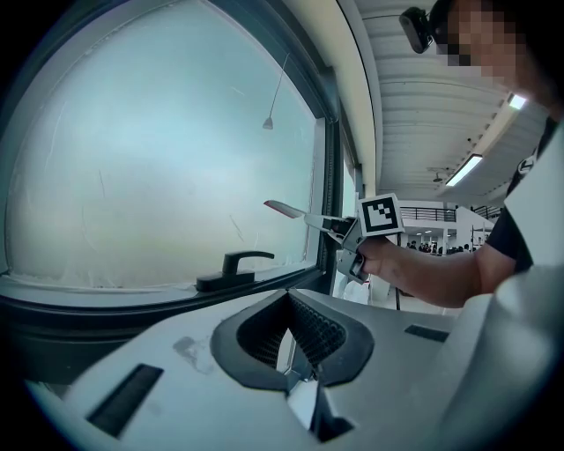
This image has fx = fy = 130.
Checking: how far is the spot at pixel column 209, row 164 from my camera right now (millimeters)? 221
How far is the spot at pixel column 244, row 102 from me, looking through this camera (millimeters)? 262
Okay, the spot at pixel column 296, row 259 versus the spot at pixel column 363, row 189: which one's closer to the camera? spot at pixel column 296, row 259
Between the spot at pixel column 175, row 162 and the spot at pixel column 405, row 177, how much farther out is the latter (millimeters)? 2137
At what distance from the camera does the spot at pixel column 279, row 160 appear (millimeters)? 393
